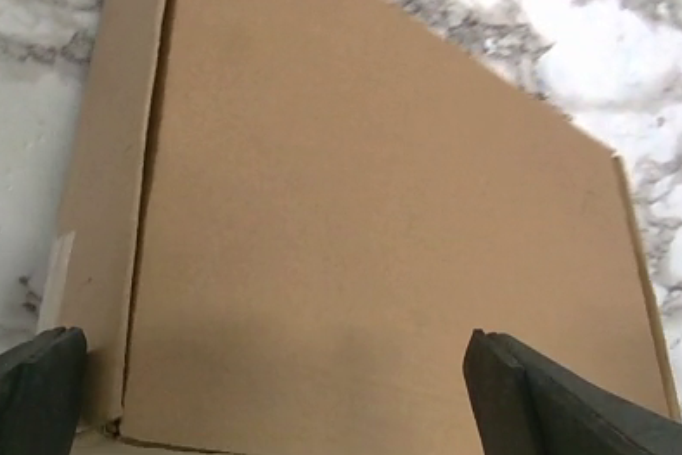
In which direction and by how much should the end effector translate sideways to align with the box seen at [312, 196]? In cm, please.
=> 0.8 right
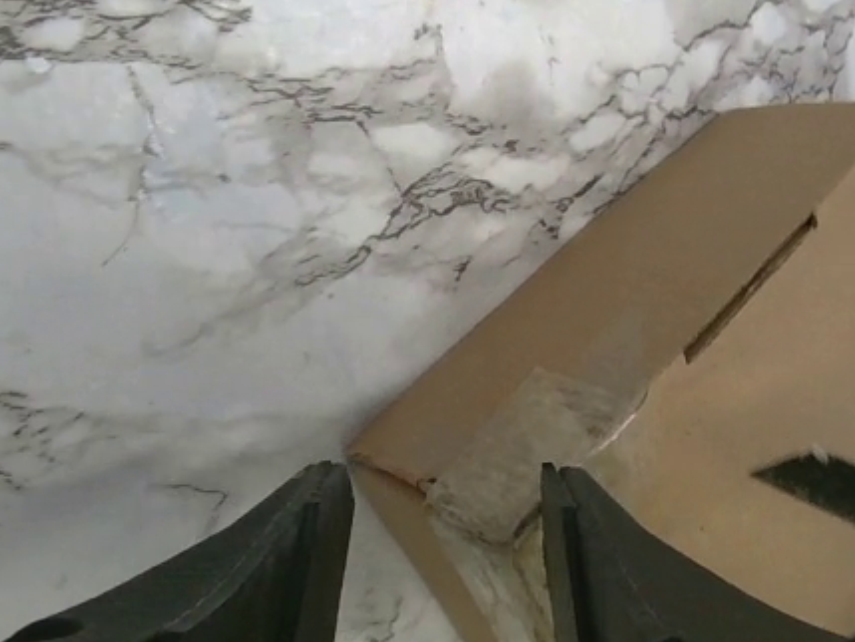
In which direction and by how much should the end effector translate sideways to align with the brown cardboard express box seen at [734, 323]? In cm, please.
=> 6.6 right
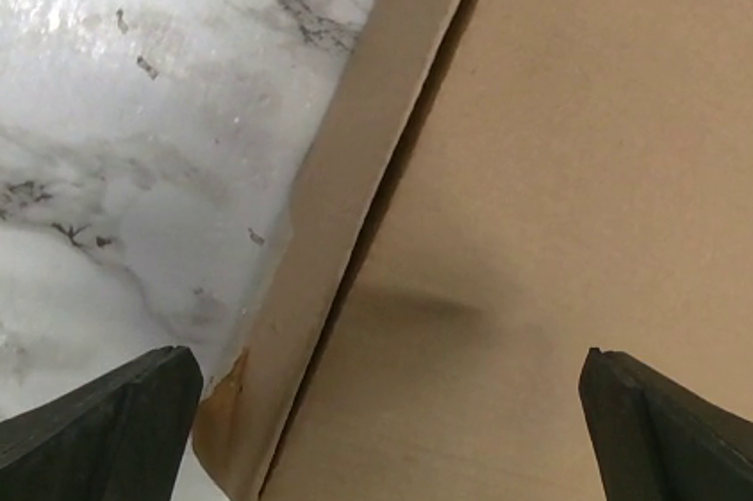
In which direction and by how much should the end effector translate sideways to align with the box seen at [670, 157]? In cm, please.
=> 7.0 right
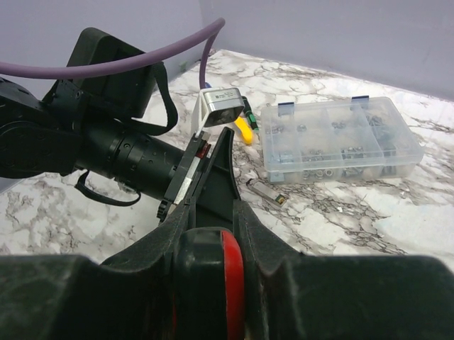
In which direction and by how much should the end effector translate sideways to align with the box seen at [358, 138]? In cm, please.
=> 18.8 right
